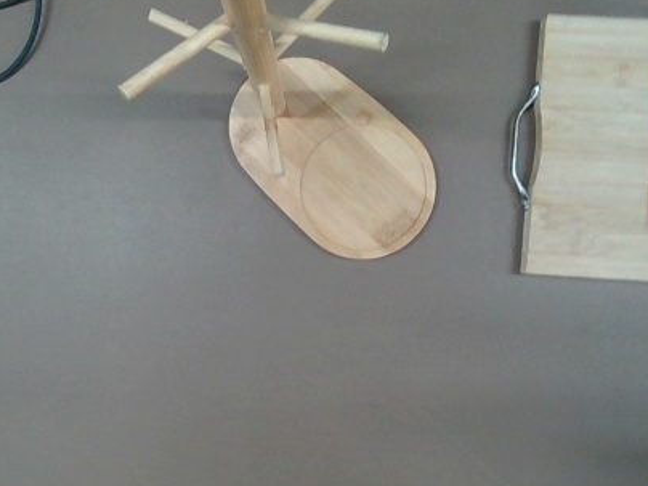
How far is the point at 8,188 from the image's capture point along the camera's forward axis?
0.611m

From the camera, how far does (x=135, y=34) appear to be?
0.618 m

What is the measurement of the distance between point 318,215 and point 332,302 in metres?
0.085

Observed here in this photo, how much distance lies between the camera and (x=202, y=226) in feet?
2.007

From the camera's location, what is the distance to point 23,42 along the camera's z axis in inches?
24.26

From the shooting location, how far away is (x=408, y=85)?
2.030ft

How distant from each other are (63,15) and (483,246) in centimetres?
47.0

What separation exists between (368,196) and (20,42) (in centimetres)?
37.6

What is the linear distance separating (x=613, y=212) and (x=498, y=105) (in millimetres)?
147

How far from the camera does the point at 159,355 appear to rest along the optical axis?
23.87 inches

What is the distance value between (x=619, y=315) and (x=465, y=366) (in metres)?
0.155

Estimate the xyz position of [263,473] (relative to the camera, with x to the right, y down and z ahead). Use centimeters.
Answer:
(-6.0, 23.2, 60.2)

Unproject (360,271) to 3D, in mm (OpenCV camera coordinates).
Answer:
(34, 29, 611)

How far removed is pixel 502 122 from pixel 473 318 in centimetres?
18.9

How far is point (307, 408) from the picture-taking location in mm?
605

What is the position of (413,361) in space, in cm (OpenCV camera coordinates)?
(8.7, 11.7, 60.8)

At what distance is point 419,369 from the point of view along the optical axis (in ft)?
1.995

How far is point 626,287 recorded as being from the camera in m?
0.612
